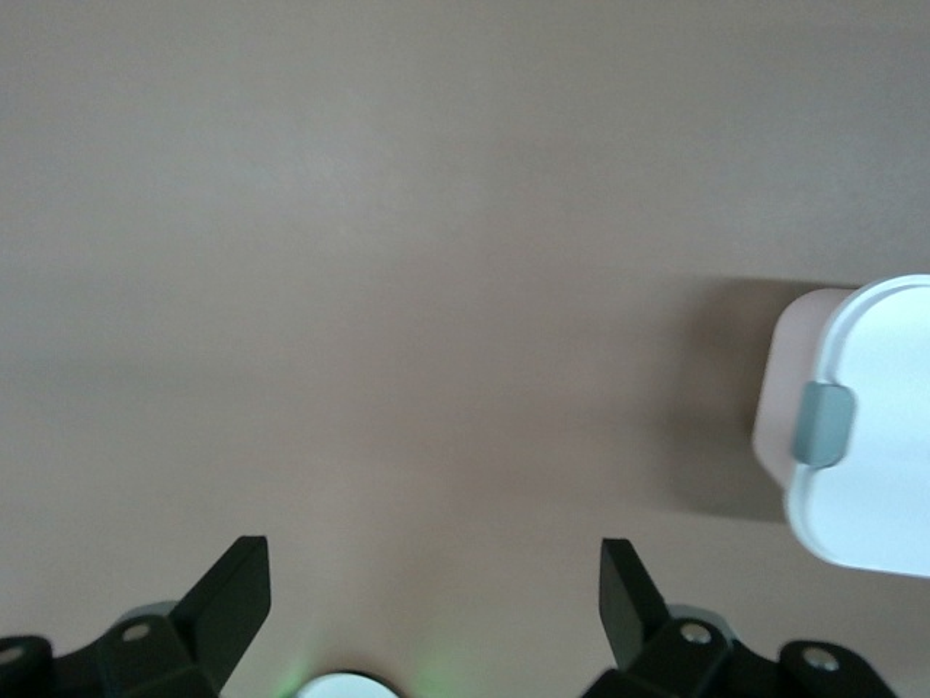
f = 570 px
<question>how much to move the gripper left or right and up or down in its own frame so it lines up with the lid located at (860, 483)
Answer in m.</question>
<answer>right by 0.315, then down by 0.061</answer>
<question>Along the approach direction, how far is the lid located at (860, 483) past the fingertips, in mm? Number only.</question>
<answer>267</answer>
